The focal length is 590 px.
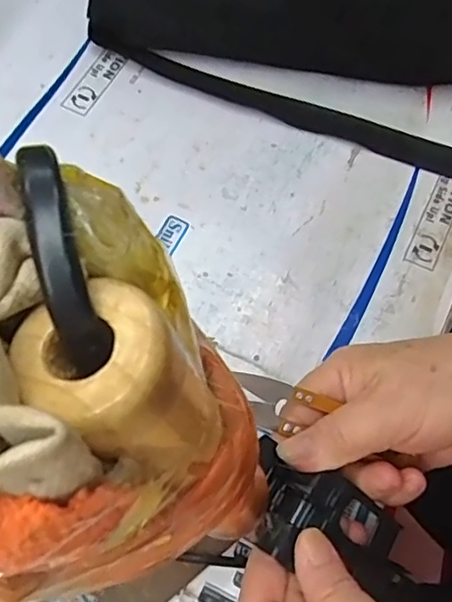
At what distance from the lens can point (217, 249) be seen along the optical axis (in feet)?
1.212

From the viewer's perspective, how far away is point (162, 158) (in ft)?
1.288

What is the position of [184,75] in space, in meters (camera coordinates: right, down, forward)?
(-0.029, -0.161, 0.418)

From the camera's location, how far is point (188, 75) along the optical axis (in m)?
0.419

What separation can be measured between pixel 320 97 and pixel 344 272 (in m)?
0.135

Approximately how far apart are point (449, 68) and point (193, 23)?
6.87 inches

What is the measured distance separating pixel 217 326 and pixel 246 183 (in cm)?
10.1

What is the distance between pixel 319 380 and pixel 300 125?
198 millimetres

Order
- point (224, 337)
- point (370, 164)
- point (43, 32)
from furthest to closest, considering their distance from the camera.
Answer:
point (43, 32) > point (370, 164) > point (224, 337)

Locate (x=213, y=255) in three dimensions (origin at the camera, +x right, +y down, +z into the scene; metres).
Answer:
(-0.008, -0.029, 0.368)

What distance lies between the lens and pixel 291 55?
1.320 ft

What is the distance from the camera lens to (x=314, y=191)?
384mm

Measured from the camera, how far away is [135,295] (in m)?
0.070

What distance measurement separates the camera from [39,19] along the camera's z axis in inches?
17.39

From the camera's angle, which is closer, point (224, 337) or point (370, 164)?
point (224, 337)

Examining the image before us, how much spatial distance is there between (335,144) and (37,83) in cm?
21.5

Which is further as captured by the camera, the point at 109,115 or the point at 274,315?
the point at 109,115

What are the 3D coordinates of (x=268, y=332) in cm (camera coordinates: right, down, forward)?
(2.6, 1.8, 35.0)

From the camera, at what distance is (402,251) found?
371 millimetres

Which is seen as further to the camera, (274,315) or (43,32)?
(43,32)

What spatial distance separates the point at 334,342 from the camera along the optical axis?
0.350 m

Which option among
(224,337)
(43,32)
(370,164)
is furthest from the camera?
(43,32)

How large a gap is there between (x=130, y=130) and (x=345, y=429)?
252 millimetres
